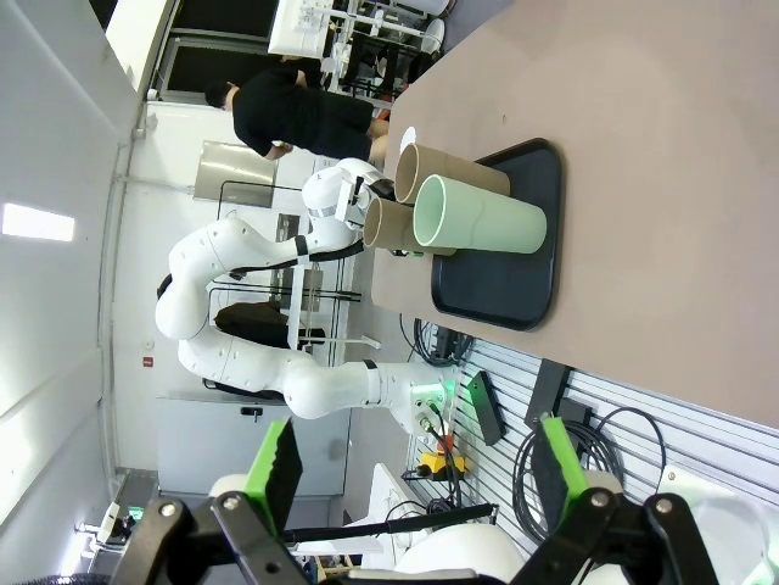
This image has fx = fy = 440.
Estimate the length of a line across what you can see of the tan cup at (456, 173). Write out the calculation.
Actual size ≈ 16.3 cm
Opposite edges: (396, 173), (504, 173)
Size in the image = 504 - 396 = 108 px
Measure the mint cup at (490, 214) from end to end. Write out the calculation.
Actual size ≈ 17.4 cm
Opposite edges: (413, 209), (546, 219)
Size in the image = √((546 - 413)² + (219 - 209)²) = 133 px
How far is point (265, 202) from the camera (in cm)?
426.2
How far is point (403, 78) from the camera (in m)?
3.087
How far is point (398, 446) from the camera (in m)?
3.221
